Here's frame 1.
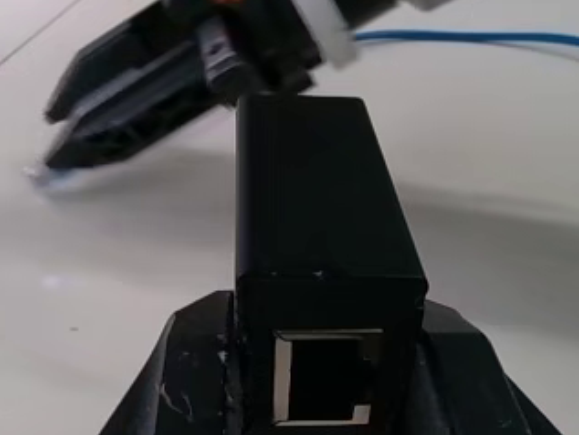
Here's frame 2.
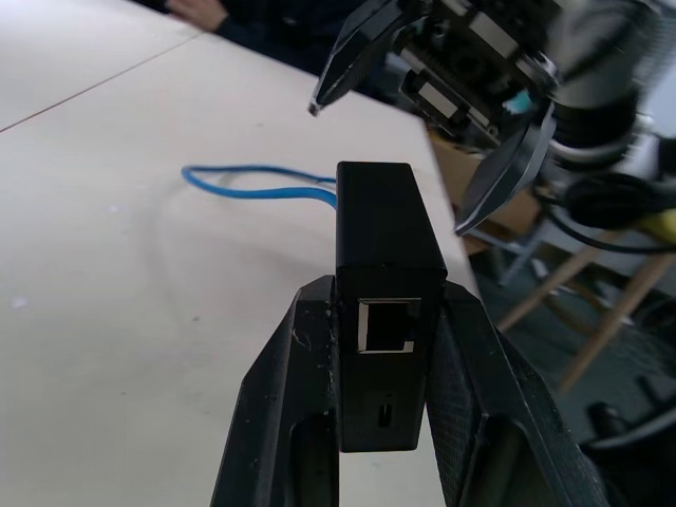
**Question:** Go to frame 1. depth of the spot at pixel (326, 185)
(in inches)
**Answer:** 3.7 inches

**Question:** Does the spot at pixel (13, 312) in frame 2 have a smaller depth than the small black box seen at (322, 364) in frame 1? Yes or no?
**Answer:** No

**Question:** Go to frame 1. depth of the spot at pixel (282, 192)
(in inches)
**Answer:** 3.6 inches

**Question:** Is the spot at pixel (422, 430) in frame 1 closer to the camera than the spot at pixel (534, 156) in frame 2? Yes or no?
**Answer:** Yes

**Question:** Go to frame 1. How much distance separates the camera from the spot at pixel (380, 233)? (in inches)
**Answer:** 3.3 inches

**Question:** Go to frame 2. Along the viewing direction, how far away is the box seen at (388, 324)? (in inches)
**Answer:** 3.2 inches

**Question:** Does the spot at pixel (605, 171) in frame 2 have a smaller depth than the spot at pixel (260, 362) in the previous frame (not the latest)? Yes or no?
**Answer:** No

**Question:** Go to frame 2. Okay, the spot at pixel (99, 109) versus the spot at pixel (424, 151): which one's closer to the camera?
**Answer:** The spot at pixel (99, 109)

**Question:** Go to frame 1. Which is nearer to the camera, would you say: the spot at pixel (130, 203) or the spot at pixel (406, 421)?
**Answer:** The spot at pixel (406, 421)

